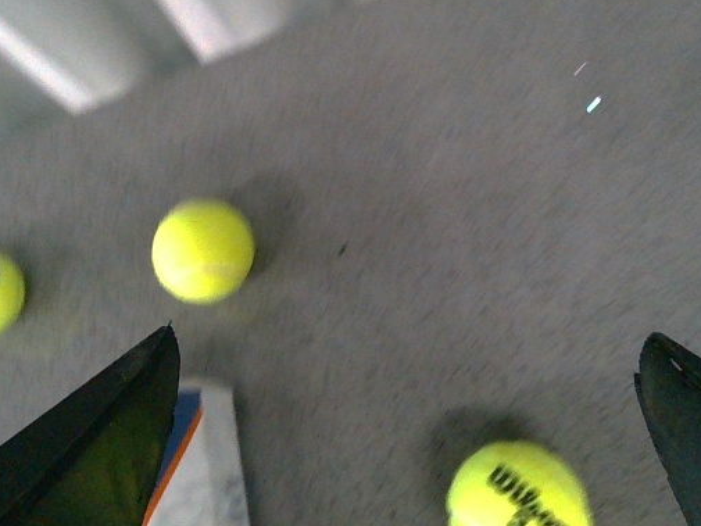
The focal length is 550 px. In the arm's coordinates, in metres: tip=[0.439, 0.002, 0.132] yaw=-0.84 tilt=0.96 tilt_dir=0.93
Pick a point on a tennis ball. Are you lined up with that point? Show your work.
Tennis ball: at (514, 496)
Going straight down, the gripper lands at: (480, 425)
Error right in the image ~ 0.017 m
Error up in the image ~ -0.034 m
Image right, in the arm's axes = (cos(yaw), sin(yaw)) = (cos(-0.84), sin(-0.84)) = (0.667, -0.745)
Image up, in the arm's axes = (-sin(yaw), cos(yaw)) = (0.745, 0.667)
Move = error right * image right + error up * image up = 0.017 * (0.667, -0.745) + (-0.034) * (0.745, 0.667) = (-0.014, -0.035) m
New position = tip + move = (0.439, 0.002) + (-0.014, -0.035) = (0.425, -0.033) m
Distance to move = sqrt((-0.014)**2 + (-0.035)**2) = 0.038 m
Lined up (within 0.02 m)? 0.038 >= 0.02, so no
